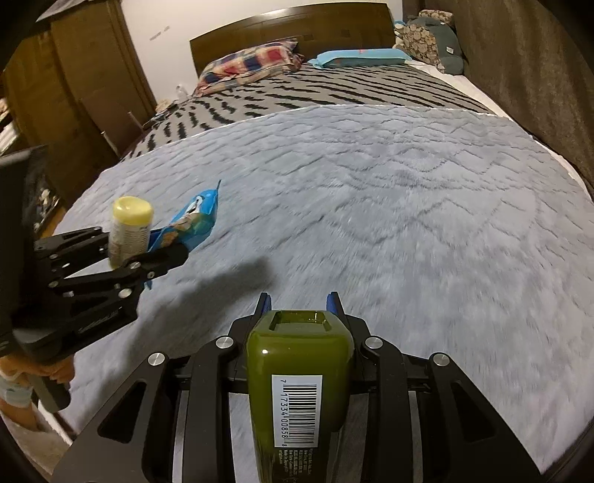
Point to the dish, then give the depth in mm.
not in the image
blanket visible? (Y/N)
Y
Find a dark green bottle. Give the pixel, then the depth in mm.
[297, 372], 59 millimeters
